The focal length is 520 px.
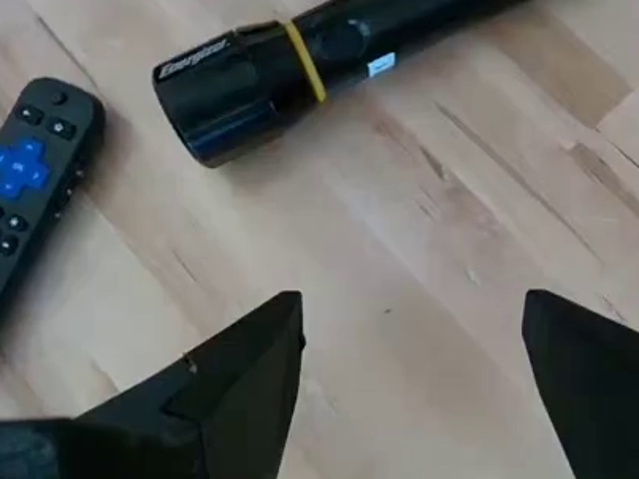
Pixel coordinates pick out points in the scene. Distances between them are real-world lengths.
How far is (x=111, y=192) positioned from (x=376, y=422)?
6.40 inches

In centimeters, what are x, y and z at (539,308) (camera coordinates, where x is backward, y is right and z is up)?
(-9.7, 4.3, -1.3)

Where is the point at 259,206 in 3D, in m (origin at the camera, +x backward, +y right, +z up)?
(-0.242, -0.027, 0.015)

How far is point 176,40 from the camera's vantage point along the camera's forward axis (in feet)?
0.858

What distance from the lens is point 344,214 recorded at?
9.25 inches

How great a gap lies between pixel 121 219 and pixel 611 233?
0.224 meters

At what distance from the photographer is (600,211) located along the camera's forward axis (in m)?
0.216

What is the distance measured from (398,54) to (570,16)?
0.089 metres

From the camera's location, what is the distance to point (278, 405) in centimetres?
8.7

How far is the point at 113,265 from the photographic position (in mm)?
250

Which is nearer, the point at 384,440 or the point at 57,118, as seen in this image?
the point at 384,440

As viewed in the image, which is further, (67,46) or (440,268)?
(67,46)

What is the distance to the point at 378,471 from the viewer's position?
0.217 m

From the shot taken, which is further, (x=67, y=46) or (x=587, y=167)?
(x=67, y=46)

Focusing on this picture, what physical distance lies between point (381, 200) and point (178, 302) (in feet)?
0.338

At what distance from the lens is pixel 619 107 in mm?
220

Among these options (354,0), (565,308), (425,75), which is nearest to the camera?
(565,308)

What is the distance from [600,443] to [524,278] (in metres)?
0.150

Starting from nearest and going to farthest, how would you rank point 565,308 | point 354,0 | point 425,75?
1. point 565,308
2. point 354,0
3. point 425,75

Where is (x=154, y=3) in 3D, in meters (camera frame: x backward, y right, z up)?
(-0.266, -0.083, 0.119)

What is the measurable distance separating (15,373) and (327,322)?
0.146m

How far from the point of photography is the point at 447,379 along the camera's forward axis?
0.217m

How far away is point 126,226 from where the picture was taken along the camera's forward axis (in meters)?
0.252
